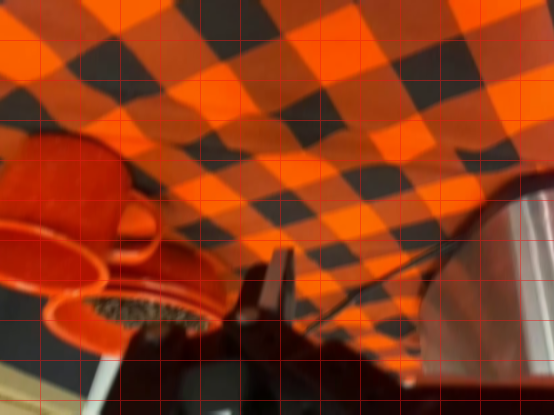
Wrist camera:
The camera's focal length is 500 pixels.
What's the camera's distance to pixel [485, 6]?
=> Pixel [485, 6] sits about 22.8cm away.
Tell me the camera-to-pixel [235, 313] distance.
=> Pixel [235, 313] sits about 11.8cm away.
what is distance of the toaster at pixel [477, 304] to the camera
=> Close to 32.5cm.
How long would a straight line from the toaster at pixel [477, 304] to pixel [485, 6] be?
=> The distance is about 19.3cm.
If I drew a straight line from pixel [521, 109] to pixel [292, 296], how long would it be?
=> Looks like 20.7cm.
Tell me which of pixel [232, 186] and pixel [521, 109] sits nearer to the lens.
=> Pixel [521, 109], it seems.
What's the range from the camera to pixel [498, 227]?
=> Its depth is about 31.2cm.
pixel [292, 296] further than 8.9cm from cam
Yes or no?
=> yes
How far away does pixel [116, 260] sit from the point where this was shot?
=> The depth is 39.3cm.
